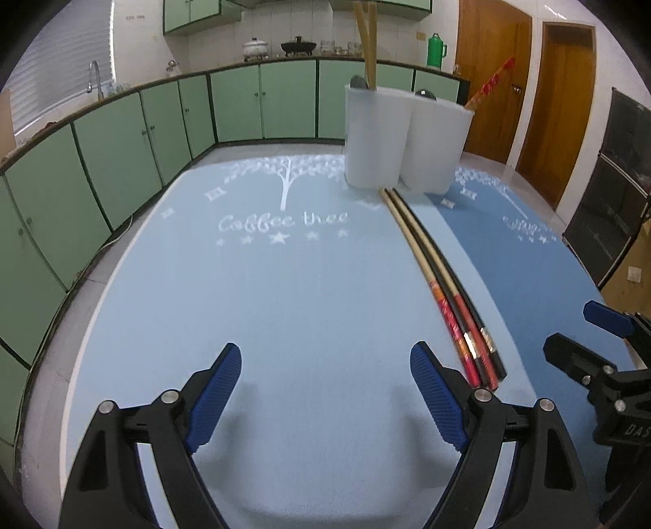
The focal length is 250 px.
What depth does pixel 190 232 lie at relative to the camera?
224 millimetres

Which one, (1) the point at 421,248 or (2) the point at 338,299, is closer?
(2) the point at 338,299

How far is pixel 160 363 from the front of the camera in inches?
5.21

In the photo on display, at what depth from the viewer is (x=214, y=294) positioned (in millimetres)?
173

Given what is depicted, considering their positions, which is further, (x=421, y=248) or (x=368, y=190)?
(x=368, y=190)

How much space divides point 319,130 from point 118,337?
2.059m

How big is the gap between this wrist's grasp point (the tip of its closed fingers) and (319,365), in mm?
21

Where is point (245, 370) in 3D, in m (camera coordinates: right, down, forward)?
(-0.048, 0.056, 0.136)

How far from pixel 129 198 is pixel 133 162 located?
0.704 feet

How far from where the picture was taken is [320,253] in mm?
205

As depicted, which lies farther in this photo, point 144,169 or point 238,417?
point 144,169

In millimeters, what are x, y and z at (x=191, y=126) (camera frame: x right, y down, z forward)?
(-1025, -1151, 1454)

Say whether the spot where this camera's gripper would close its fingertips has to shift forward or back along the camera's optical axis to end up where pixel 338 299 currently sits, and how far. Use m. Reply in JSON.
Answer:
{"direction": "forward", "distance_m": 0.043}

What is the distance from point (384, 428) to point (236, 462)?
8.2 centimetres

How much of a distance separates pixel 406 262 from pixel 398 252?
1.2cm

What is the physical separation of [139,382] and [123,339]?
42 mm

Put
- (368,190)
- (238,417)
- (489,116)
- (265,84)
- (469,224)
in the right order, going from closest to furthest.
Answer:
(238,417) < (469,224) < (368,190) < (265,84) < (489,116)

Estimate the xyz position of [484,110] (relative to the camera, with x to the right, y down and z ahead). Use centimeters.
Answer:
(163.8, -171.3, 173.9)

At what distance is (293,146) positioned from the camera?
183.1 cm

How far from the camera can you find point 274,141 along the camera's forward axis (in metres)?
1.893

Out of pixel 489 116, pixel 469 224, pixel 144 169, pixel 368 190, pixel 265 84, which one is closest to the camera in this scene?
pixel 469 224

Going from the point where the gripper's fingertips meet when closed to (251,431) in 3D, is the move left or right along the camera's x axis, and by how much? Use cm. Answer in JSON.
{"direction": "left", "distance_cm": 4.0}

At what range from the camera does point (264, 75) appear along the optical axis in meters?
1.436

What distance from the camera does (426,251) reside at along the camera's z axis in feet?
0.674

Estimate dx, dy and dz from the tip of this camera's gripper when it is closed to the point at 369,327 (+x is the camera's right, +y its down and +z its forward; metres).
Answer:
(0.029, -0.002, 0.029)

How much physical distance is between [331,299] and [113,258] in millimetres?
1322

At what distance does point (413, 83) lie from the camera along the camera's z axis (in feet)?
4.479
